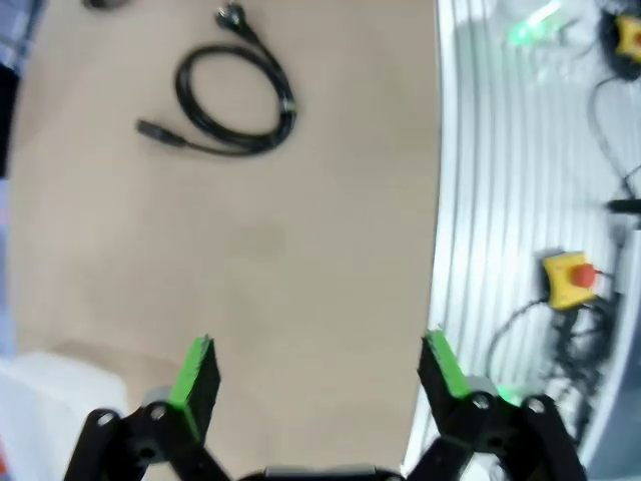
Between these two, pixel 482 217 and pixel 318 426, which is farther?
pixel 482 217

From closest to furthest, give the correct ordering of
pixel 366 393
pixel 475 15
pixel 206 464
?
pixel 206 464 → pixel 366 393 → pixel 475 15

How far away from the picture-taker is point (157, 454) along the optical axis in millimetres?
90

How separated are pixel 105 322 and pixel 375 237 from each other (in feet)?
1.15

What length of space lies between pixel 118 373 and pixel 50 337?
0.13 meters

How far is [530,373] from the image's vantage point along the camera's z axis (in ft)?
1.78

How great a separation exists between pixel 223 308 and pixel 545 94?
0.61m

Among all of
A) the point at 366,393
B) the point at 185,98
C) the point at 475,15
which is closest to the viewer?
the point at 185,98

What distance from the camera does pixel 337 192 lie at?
38.6 cm

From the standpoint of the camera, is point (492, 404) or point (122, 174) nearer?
point (492, 404)

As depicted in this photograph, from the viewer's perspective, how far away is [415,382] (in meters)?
0.40

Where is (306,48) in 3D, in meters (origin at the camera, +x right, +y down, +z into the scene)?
(-0.014, -0.227, 0.373)

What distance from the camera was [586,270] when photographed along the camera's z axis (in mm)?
432

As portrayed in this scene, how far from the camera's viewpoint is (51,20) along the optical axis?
0.37 m

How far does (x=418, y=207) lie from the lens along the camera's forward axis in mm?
385

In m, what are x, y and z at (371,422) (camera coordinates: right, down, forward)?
(0.063, 0.215, 0.409)

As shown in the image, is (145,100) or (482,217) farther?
(482,217)

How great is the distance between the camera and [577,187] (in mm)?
519

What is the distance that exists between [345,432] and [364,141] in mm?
346

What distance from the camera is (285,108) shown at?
362mm

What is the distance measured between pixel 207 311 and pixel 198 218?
0.10 metres

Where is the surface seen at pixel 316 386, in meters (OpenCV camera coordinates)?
(-0.003, 0.163, 0.405)

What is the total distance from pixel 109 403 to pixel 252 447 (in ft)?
0.62
